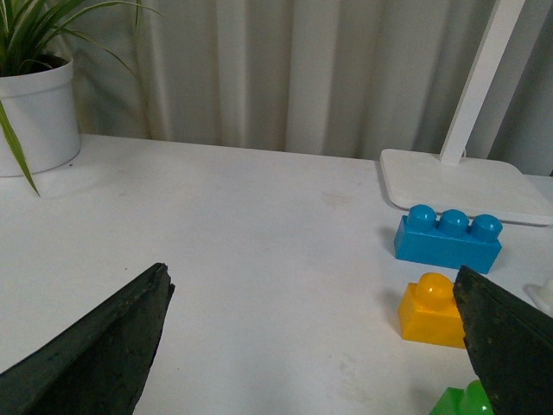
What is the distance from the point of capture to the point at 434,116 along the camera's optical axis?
0.60 meters

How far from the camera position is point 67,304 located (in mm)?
307

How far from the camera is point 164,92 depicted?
61.9 centimetres

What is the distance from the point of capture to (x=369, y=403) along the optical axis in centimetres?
24.6

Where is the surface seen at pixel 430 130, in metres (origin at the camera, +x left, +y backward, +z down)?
(-0.278, -0.617, -0.147)

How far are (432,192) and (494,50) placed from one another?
195 millimetres

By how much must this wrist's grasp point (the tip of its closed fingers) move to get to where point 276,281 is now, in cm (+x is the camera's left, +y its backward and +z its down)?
(1.0, -24.2, 5.0)

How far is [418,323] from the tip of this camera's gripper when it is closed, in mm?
217

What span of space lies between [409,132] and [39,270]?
1.865 feet

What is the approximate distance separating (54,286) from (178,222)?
0.14 meters

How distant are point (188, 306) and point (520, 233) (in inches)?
16.12

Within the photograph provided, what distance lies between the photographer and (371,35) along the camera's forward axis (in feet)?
1.80

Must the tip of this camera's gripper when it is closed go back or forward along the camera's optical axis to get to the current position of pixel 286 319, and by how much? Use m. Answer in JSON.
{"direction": "forward", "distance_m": 0.203}

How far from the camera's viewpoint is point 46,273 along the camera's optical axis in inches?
13.29

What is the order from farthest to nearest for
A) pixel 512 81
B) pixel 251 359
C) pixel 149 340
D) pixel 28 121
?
pixel 512 81, pixel 28 121, pixel 251 359, pixel 149 340

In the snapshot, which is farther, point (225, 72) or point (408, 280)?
point (225, 72)

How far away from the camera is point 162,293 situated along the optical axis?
93 mm

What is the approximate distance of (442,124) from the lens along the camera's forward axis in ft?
2.00

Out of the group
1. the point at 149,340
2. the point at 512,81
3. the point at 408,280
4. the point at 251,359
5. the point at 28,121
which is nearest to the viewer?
the point at 149,340

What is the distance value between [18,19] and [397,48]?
0.54 meters

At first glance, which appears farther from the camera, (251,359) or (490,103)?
(490,103)

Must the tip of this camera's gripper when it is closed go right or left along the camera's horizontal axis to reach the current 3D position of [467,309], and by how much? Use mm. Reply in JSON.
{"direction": "right", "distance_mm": 41}

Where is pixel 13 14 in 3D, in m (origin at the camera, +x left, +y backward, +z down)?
(0.346, -0.452, -0.261)

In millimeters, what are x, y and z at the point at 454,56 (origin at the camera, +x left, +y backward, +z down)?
(-288, -551, -251)

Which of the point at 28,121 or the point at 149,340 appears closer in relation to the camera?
the point at 149,340

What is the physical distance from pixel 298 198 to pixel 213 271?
17.4cm

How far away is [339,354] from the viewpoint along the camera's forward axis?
27.8 centimetres
